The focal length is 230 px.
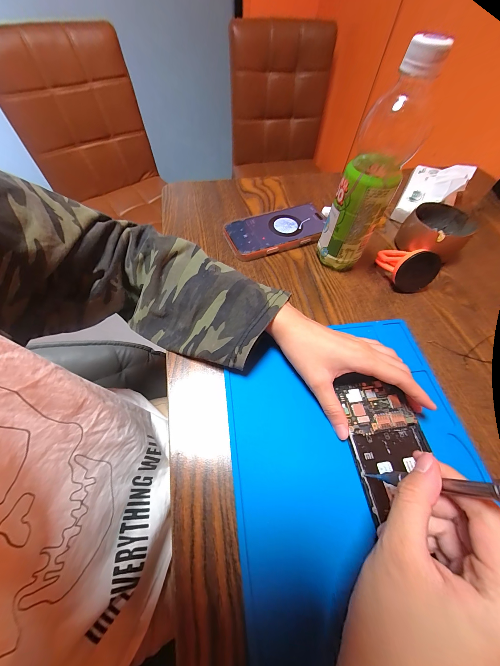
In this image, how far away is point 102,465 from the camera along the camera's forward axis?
0.969 feet

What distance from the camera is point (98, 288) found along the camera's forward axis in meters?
0.26

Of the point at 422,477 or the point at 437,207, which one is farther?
the point at 437,207

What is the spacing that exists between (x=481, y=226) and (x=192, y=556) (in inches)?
25.27

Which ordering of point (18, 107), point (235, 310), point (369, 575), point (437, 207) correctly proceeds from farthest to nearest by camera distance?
point (18, 107)
point (437, 207)
point (235, 310)
point (369, 575)

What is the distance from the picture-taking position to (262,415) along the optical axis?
0.23 m

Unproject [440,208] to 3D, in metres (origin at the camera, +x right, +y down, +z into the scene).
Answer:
(0.293, -0.191, 0.359)

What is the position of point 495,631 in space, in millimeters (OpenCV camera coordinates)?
(103, 125, 98)

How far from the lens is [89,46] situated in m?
0.69

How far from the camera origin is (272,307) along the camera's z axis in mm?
237

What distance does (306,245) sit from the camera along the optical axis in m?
0.37

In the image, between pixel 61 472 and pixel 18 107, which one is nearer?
pixel 61 472

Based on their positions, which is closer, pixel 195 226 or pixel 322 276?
pixel 322 276

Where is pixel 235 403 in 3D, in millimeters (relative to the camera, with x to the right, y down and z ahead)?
(-15, 72, 240)

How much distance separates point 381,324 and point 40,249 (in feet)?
1.20

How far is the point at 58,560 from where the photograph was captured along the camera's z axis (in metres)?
0.25

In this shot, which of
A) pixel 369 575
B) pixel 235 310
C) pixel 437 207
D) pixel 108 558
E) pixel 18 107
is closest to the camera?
pixel 369 575

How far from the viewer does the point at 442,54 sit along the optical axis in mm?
175

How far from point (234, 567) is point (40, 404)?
221 mm

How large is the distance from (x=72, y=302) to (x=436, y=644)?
0.37 metres

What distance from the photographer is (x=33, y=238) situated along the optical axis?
0.667 ft

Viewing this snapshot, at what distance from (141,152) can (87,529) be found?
114.3 centimetres

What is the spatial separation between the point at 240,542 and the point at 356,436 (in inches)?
5.20
